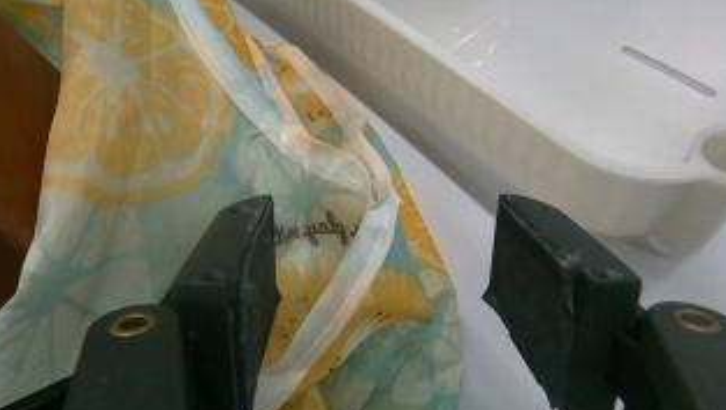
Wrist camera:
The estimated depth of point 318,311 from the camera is ten centimetres.
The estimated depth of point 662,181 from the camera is twelve centimetres.
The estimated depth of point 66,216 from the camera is eight centimetres.
